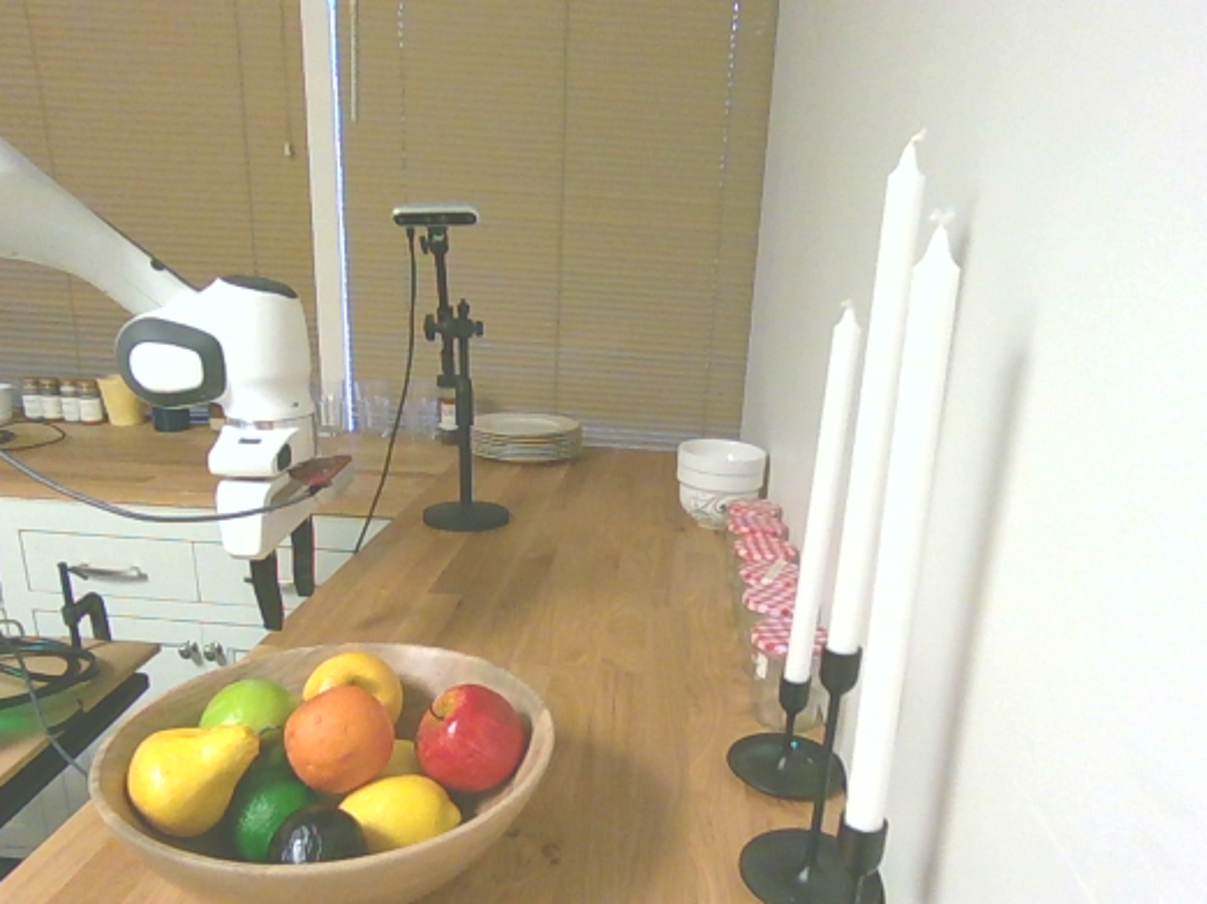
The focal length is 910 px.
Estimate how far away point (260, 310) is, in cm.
84.6
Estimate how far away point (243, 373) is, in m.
0.861
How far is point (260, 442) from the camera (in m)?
0.872
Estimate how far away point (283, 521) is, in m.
0.921
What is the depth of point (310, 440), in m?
0.918
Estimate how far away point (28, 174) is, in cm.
84.0
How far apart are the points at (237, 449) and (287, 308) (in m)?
0.142
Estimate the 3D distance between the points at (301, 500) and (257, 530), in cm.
11.5
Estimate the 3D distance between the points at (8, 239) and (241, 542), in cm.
35.5
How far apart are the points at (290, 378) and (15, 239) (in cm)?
28.2
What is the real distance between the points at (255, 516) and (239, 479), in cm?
4.0
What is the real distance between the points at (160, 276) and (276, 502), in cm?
27.7
